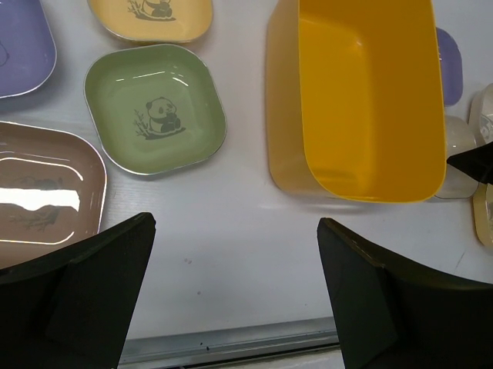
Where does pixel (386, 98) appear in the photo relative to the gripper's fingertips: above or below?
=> Above.
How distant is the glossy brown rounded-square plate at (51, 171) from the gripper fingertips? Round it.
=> Roughly 26 cm.
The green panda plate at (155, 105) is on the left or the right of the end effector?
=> Left.
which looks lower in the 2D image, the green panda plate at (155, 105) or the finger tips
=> The finger tips.
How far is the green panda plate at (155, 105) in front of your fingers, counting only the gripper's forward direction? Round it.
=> Roughly 23 cm.
